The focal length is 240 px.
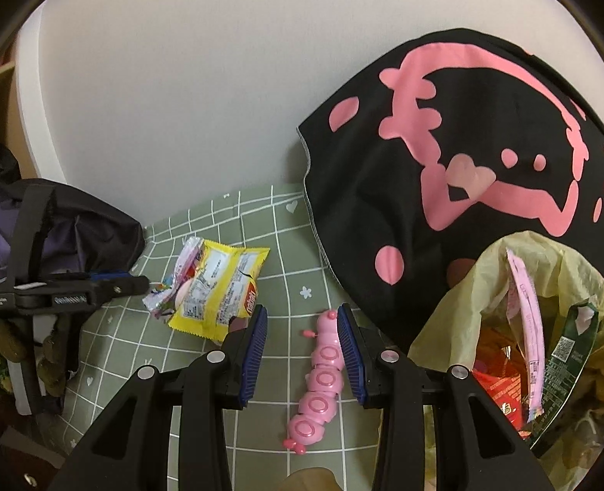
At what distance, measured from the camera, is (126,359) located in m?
0.210

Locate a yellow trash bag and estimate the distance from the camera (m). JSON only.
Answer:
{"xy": [448, 333], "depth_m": 0.118}

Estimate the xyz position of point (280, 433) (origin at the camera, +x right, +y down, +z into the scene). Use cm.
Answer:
(-1.9, 16.9, 16.6)

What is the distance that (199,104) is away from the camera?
249 millimetres

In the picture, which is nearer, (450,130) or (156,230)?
(450,130)

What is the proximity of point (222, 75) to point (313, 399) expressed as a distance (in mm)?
359

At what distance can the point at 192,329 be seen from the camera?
0.195 metres

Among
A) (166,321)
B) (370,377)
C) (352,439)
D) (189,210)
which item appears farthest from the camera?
(189,210)

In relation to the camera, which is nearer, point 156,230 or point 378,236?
point 378,236

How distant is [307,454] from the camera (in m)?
0.149

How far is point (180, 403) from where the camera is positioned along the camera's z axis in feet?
0.204

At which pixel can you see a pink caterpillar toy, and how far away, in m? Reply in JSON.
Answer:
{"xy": [321, 379], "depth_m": 0.186}

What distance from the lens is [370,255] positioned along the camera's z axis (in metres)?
0.220

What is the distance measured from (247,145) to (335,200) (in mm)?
152

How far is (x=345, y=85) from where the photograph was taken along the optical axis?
20.9 centimetres

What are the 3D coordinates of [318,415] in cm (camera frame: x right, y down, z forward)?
(1.4, 14.2, 16.3)

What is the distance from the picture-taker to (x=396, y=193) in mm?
219

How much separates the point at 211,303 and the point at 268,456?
155 mm

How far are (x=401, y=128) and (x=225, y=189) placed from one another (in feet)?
0.827
